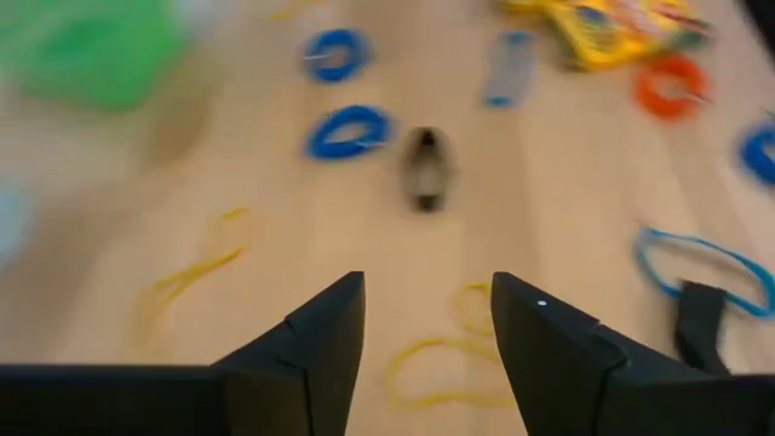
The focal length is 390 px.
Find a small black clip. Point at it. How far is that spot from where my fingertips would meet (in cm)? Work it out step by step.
Where the fingertips would meet: pixel (427, 290), depth ≈ 11.0 cm
Small black clip: pixel (426, 168), depth ≈ 25.9 cm
Forward = object depth − fingertip depth = 25.9 − 11.0 = 14.9 cm
Right of the fingertips ≈ 1.3 cm
Down from the fingertips ≈ -5.4 cm
Distance = √(forward² + right² + down²) = √(14.9² + 1.3² + (-5.4)²) = 15.9 cm
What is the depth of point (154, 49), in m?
0.32
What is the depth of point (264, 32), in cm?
33.7
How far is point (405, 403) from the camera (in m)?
0.20
